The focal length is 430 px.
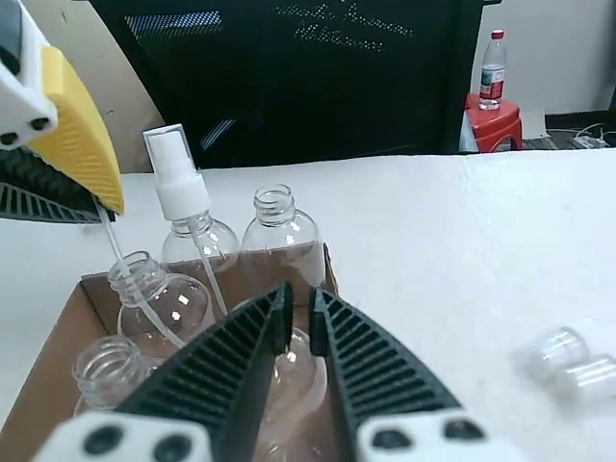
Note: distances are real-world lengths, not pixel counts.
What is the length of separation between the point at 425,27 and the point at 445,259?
1.109 ft

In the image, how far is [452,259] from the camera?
34.8 centimetres

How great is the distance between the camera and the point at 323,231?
1.297 feet

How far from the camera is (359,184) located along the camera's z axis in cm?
45.6

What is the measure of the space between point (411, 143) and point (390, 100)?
0.098 m

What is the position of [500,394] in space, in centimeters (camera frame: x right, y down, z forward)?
(10.6, 9.4, 25.1)

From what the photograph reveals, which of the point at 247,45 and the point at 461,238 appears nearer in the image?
the point at 461,238

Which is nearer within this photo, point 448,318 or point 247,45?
point 448,318

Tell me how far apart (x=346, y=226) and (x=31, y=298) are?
274 mm

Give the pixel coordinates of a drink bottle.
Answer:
(493, 67)

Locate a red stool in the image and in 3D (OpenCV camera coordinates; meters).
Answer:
(491, 123), at (0.607, -0.374, 1.510)

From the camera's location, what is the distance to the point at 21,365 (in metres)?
0.303

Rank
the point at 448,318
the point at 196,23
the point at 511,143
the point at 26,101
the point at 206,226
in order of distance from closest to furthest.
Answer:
the point at 26,101
the point at 206,226
the point at 448,318
the point at 196,23
the point at 511,143

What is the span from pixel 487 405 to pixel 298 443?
0.108 metres

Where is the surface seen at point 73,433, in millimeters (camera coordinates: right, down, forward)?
(-40, 34, 72)

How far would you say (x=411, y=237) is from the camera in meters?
0.377

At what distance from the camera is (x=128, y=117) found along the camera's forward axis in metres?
1.682

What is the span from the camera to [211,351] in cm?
10.3

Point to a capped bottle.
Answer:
(197, 242)

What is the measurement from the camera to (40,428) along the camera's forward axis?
223 mm
